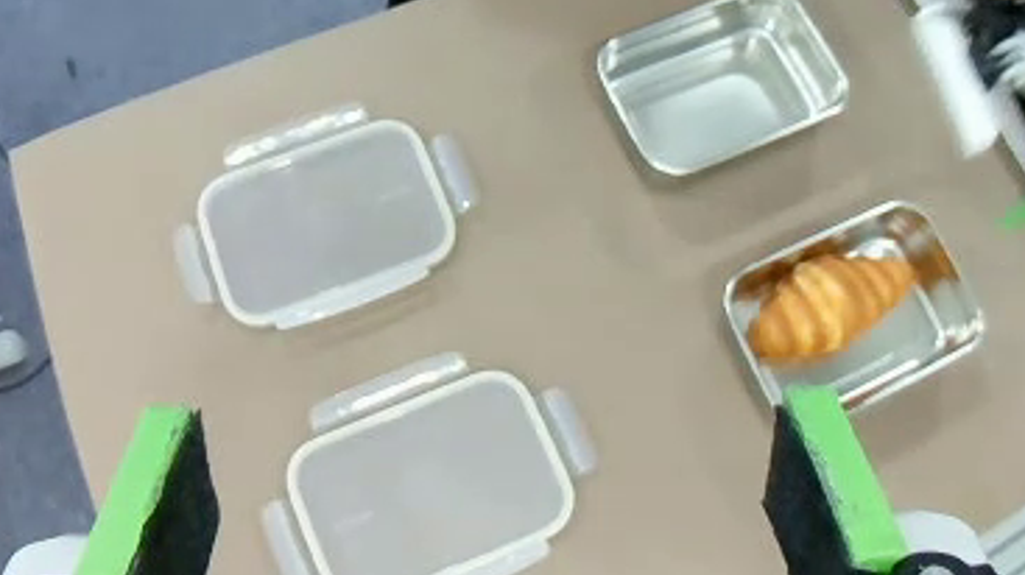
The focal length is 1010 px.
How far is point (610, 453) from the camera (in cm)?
70.7
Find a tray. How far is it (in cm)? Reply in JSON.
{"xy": [934, 325], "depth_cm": 73.8}
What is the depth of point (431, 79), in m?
0.833
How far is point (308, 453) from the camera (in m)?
0.701
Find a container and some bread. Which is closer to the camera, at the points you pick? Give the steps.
Container: at (328, 213), depth ≈ 77.9 cm
Bread: at (830, 297), depth ≈ 70.6 cm
Compare the depths: 70.6 < 77.9
Closer: bread
